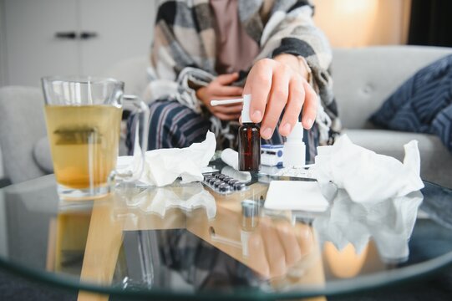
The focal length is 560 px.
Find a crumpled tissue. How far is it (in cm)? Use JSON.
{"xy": [368, 170], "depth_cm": 59.9}
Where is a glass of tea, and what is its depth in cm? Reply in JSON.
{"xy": [88, 133], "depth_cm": 57.2}
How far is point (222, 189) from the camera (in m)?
0.622
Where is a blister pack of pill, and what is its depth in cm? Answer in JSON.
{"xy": [223, 183], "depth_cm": 64.4}
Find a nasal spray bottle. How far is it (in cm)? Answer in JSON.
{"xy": [246, 136], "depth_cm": 72.0}
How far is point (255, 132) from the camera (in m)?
0.715
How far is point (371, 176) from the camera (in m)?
0.593
